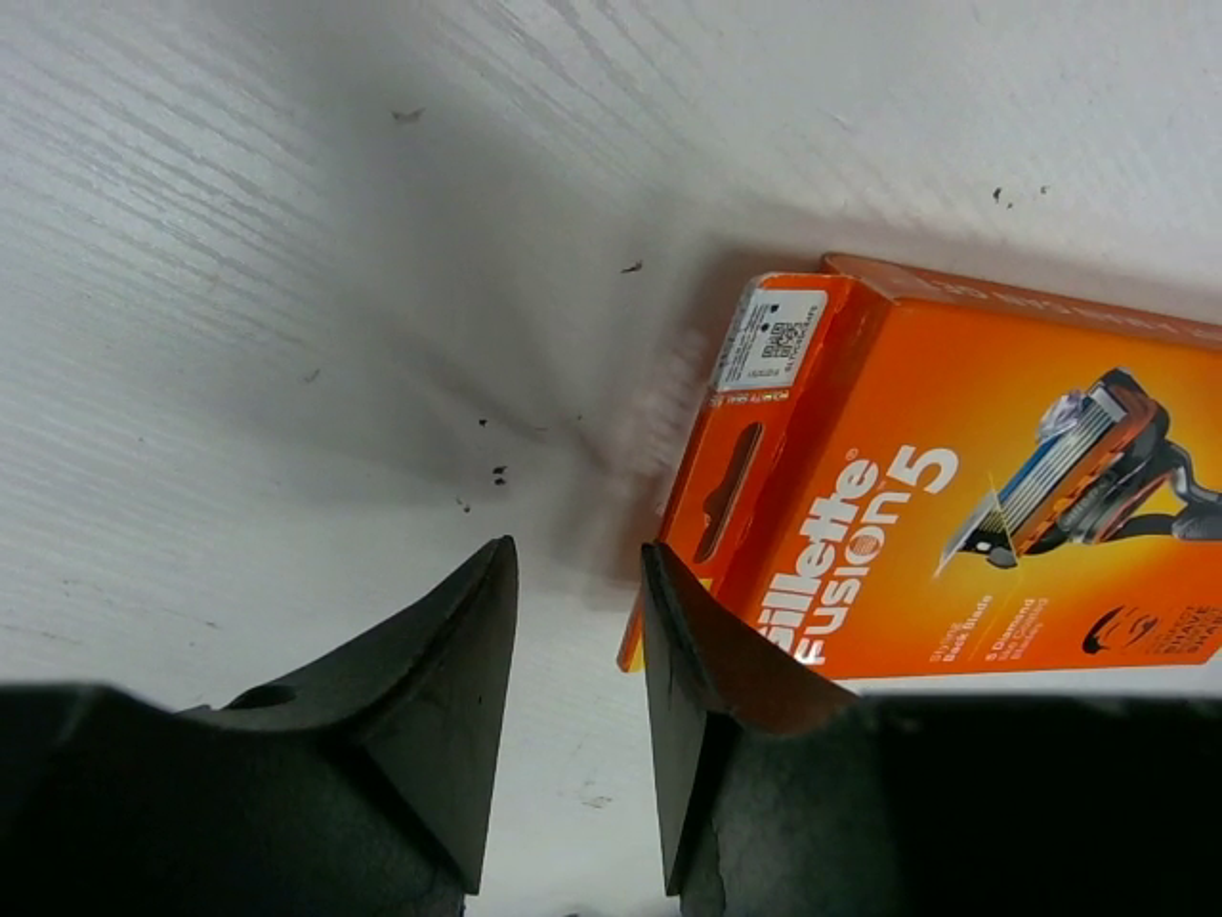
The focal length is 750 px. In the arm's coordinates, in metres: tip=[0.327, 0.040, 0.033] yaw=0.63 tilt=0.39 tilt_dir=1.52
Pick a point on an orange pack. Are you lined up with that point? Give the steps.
Orange pack: at (944, 472)
Where the gripper would land: (562, 494)
Offset right in the image ≈ 0.076 m
Offset up in the image ≈ 0.010 m
Image right, in the arm's axes = (cos(yaw), sin(yaw)) = (cos(0.63), sin(0.63)) = (0.808, 0.589)
Image up, in the arm's axes = (-sin(yaw), cos(yaw)) = (-0.589, 0.808)
Move = offset right · image right + offset up · image up = 0.076 · (0.808, 0.589) + 0.010 · (-0.589, 0.808) = (0.056, 0.053) m
Goal = tip + move = (0.327, 0.040) + (0.056, 0.053) = (0.383, 0.093) m
Length of the move = √(0.056² + 0.053²) = 0.077 m
Lined up (within 0.02 m)? 0.077 ≥ 0.02, so no
